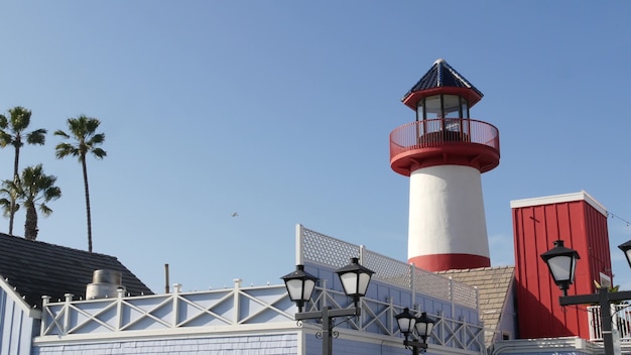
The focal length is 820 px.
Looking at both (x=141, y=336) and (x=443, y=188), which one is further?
(x=443, y=188)

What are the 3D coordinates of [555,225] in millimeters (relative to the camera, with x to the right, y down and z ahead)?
(6495, 1294, 22172)

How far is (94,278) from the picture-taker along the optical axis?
17406 mm

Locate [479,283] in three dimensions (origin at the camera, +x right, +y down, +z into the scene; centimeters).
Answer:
(442, 287, 2214)

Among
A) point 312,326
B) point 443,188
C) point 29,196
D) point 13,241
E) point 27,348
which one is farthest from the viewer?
point 29,196

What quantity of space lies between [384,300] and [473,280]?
22.9 ft

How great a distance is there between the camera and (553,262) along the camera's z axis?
348 inches

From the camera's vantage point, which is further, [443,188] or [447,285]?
[443,188]

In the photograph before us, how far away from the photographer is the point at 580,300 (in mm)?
8953

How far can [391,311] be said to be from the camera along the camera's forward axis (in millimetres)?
15914

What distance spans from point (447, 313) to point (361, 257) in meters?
3.86

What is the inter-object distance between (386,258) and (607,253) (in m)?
10.0

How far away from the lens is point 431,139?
24844 millimetres

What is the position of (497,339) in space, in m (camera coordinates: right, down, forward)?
(4.57, 4.07, 20.62)

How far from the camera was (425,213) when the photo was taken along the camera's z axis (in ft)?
81.6

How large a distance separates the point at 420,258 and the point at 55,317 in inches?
452

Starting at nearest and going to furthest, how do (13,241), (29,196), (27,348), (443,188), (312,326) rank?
(312,326)
(27,348)
(13,241)
(443,188)
(29,196)

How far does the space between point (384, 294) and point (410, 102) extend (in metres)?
11.4

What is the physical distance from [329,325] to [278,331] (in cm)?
323

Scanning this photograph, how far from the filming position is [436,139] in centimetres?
2478

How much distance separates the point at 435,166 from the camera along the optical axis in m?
25.0

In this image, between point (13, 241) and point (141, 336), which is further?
point (13, 241)

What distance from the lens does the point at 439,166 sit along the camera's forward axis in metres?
24.9
